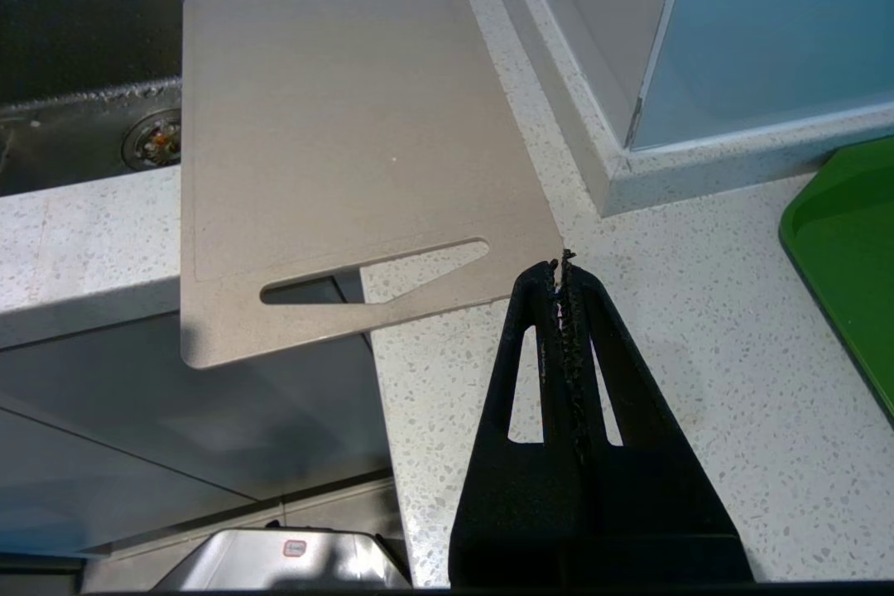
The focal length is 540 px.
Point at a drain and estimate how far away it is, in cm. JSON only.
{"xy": [152, 139], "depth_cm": 72.4}
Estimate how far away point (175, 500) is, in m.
0.889
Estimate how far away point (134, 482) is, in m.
0.752
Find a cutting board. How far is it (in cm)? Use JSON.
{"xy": [358, 166], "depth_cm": 39.5}
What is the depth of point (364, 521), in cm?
114.0
